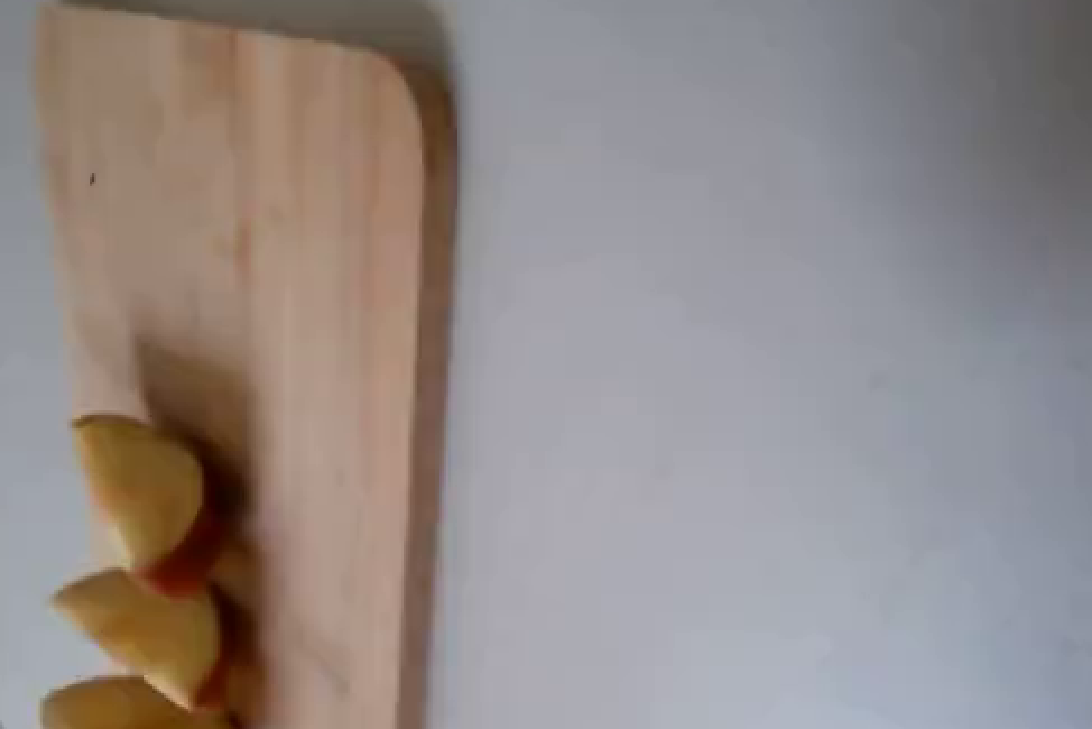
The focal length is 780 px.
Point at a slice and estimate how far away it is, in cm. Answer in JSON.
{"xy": [160, 638], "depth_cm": 18.6}
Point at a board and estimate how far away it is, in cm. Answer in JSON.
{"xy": [254, 185], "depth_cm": 15.5}
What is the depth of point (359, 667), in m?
0.179
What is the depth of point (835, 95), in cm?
9.2
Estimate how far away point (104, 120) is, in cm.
18.2
